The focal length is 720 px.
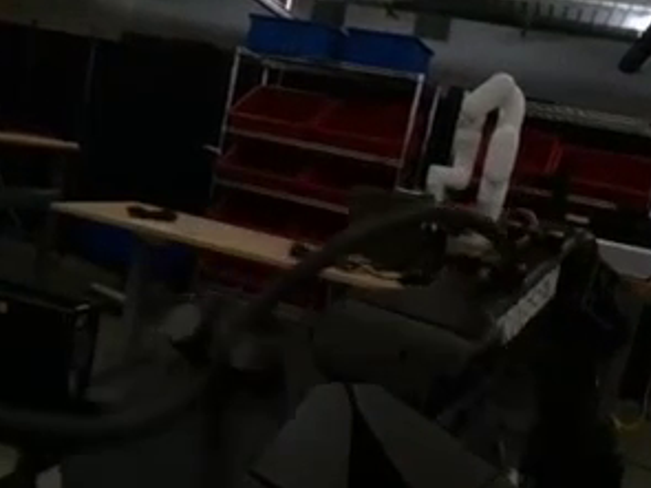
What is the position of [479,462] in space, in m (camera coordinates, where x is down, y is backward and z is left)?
(0.024, -0.076, -0.017)

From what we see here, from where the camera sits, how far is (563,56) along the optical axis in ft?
16.270

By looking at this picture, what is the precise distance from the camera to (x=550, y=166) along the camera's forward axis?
155.78 inches

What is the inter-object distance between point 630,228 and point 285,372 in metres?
2.845

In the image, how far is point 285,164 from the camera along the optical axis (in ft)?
12.680

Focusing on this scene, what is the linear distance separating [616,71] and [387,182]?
2.126 m

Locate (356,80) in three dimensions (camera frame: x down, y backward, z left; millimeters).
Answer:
(-868, -3911, -157)

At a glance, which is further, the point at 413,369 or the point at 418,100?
the point at 418,100

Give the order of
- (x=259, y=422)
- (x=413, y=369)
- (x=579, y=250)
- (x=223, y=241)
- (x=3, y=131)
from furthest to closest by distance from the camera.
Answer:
(x=3, y=131) → (x=223, y=241) → (x=579, y=250) → (x=413, y=369) → (x=259, y=422)

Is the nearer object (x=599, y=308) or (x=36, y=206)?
(x=599, y=308)

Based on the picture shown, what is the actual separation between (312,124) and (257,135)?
0.301 meters

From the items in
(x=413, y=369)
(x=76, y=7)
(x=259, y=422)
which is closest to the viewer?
(x=259, y=422)

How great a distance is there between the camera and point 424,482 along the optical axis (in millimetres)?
71

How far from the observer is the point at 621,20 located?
4.525 metres

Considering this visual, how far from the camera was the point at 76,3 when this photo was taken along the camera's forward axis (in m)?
4.713

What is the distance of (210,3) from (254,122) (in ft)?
4.162

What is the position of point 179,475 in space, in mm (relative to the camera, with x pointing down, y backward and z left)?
(61, -183, 39)

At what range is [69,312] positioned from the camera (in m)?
2.359

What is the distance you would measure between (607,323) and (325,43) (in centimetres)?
351.6

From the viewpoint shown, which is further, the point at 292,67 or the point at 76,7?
the point at 76,7

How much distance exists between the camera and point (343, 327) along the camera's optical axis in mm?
280

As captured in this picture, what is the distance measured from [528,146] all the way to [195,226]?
188.5 cm

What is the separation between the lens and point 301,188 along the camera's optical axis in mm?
3812
